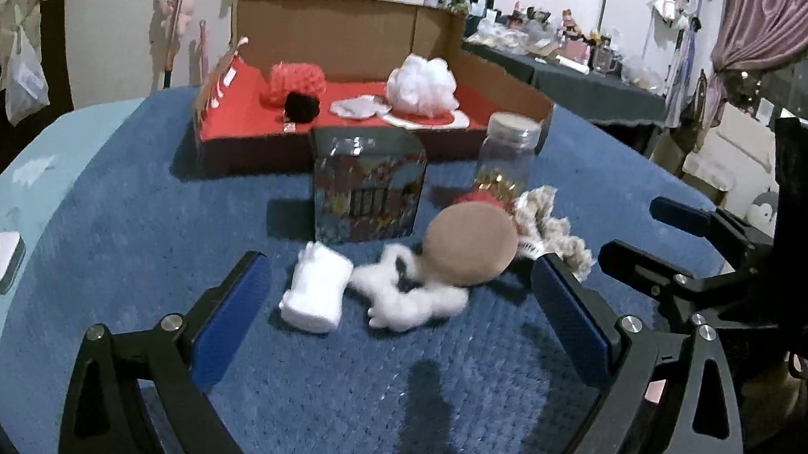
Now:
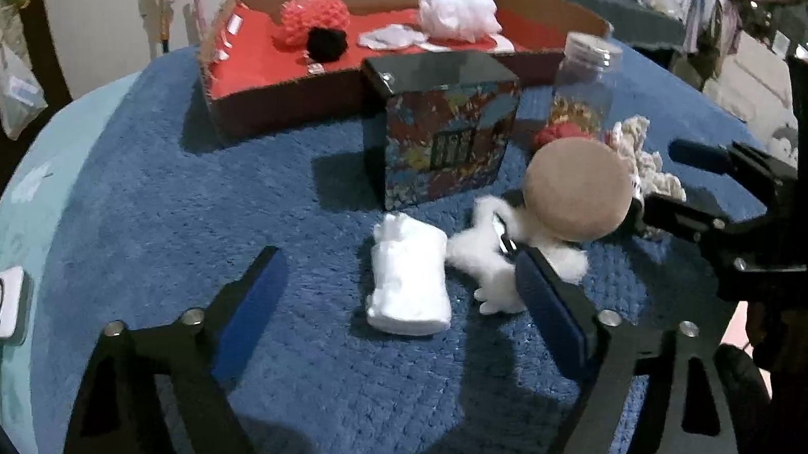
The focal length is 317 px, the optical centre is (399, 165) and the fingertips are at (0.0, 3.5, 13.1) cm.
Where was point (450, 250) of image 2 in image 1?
[353, 276]
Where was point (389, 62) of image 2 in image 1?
[329, 132]
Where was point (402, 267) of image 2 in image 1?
[310, 280]
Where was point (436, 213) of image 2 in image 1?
[354, 251]
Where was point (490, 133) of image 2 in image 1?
[400, 193]
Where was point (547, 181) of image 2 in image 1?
[440, 235]
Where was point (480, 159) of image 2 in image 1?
[394, 213]
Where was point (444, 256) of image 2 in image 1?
[346, 279]
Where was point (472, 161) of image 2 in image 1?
[386, 214]
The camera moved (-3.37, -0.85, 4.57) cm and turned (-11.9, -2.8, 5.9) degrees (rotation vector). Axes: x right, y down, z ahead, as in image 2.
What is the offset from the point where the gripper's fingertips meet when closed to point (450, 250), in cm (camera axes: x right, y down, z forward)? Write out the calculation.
In image 1: (353, 276)
Lens distortion: small
Corrected for the turn = (353, 276) rotated by (11.9, 2.8, -5.9) degrees = (378, 209)
Parallax in x = 378 - 450 = -72 px
Pixels from centre = 378 - 399 = -21 px
Depth = (focal length * move right - pixels from centre * move ahead) / parallax = (317 * (-3.37) - (-21) * 4.57) / (-72) = (-1068.29 - (-95.97)) / (-72) = -972.32 / (-72) = 13.5 cm
Right of the camera ~ 2.2 cm
Down from the camera ~ 3.8 cm
Offset = (right, down, depth) - fingertips = (2.2, 3.8, 13.5) - (0.0, 3.5, 13.1) = (2.2, 0.3, 0.4) cm
Between the fingers? maybe
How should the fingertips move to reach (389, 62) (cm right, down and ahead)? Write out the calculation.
In image 1: (329, 132)
Lens distortion: small
Corrected for the turn = (329, 132) rotated by (11.9, 2.8, -5.9) degrees = (336, 71)
Parallax in x = 336 - 389 = -53 px
Pixels from centre = 336 - 399 = -63 px
Depth = (focal length * move right - pixels from centre * move ahead) / parallax = (317 * (-3.37) - (-63) * 4.57) / (-53) = (-1068.29 - (-287.91)) / (-53) = -780.38 / (-53) = 14.7 cm
Right of the camera ~ -0.5 cm
Down from the camera ~ -5.0 cm
Offset = (right, down, depth) - fingertips = (-0.5, -5.0, 14.7) - (0.0, 3.5, 13.1) = (-0.5, -8.5, 1.6) cm
Between the fingers? no
